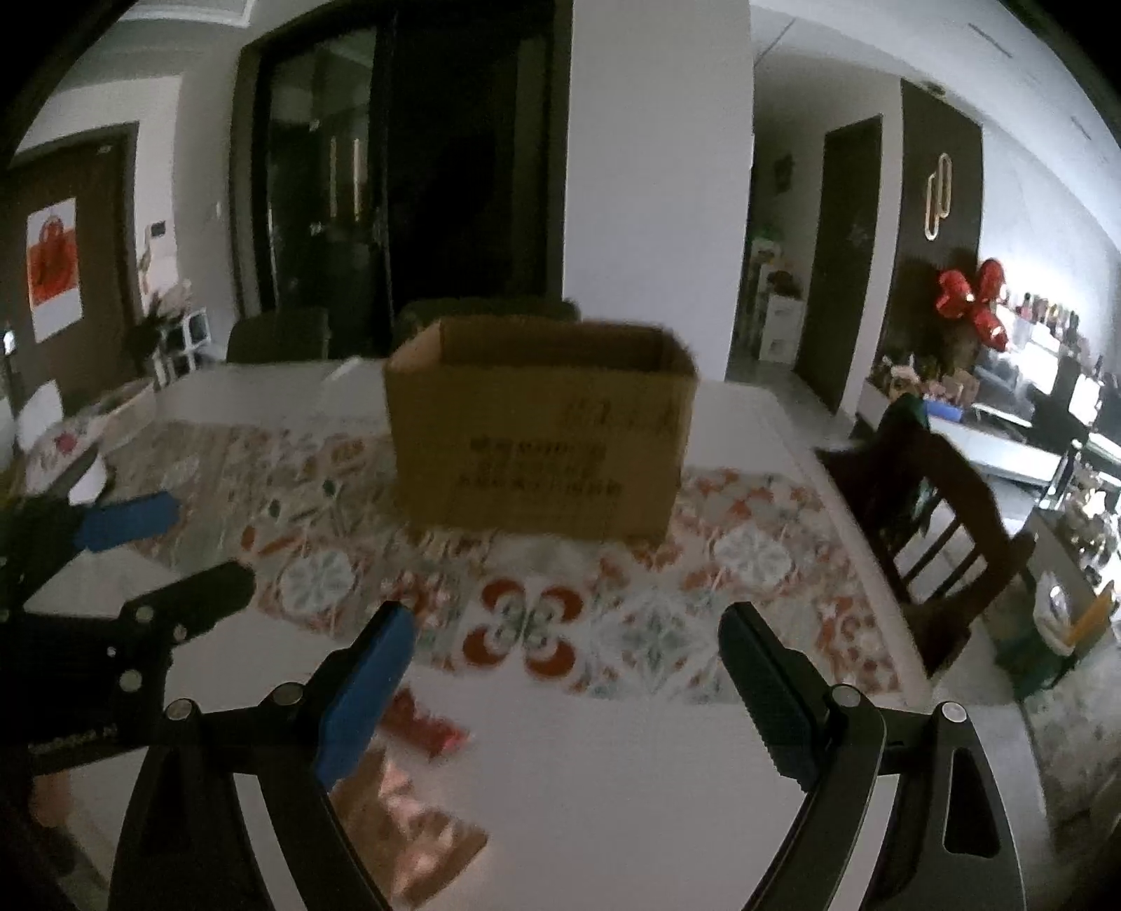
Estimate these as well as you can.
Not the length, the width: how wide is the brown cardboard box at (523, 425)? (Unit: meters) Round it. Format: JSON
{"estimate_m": 0.22}

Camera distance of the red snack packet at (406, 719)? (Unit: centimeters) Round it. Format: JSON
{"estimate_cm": 20}

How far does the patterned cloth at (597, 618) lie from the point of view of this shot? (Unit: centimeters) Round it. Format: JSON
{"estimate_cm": 29}

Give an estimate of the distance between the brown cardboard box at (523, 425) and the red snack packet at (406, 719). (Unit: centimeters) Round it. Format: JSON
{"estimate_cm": 21}

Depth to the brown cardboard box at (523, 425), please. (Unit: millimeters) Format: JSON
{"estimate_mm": 303}

